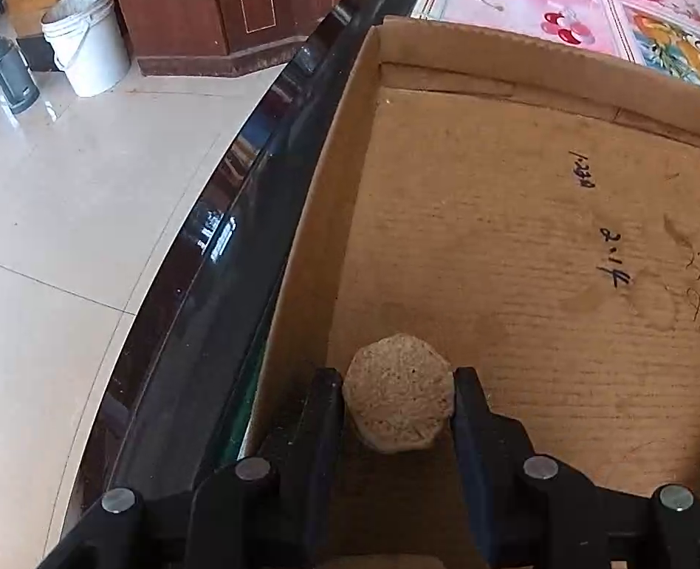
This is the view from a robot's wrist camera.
[request] Find the distance between pixel x=475, y=29 and the camera.
[reply] 0.180 metres
[request] Estimate depth: pixel x=520, y=450.
[reply] 0.084 metres
[request] Which is at less depth: pixel x=169, y=72 or the cardboard tray at x=546, y=237?
[reply] the cardboard tray at x=546, y=237
